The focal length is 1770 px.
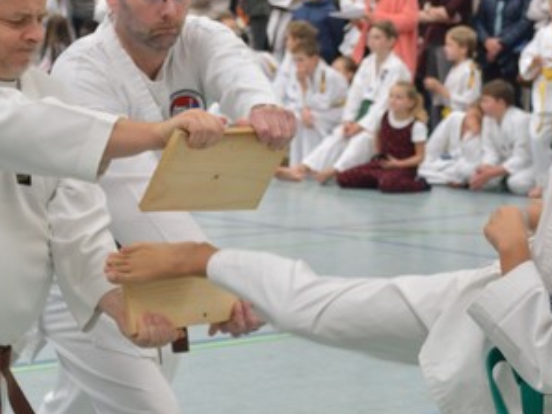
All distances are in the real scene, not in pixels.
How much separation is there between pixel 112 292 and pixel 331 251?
8073 mm

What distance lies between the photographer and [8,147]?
14.1 ft

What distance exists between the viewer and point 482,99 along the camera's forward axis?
16849mm

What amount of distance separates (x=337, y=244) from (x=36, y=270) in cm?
867

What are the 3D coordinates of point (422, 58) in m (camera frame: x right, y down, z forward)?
(1.52, -1.54, 18.48)

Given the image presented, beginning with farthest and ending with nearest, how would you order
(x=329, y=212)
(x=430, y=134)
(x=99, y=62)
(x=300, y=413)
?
(x=430, y=134) → (x=329, y=212) → (x=300, y=413) → (x=99, y=62)

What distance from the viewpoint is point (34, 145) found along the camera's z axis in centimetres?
431

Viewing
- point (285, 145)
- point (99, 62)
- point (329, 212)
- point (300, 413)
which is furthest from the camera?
point (329, 212)

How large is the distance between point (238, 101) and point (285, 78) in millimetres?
13290

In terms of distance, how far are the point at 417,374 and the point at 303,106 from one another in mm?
9517

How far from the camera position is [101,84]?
5467mm

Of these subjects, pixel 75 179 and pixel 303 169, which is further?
pixel 303 169

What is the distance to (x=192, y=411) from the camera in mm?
7993

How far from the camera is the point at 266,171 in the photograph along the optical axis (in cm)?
467

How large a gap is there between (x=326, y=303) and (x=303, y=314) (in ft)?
0.18

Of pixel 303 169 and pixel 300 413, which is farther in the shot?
pixel 303 169

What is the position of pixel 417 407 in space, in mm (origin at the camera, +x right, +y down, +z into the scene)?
(653, 928, 8170)

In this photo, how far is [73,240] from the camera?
472 centimetres

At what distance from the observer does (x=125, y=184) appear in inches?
209

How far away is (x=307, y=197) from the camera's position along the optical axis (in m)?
16.4

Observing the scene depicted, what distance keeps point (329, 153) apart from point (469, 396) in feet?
45.1

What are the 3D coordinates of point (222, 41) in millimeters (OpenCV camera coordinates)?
(-171, -524, 5656)

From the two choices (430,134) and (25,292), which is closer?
(25,292)
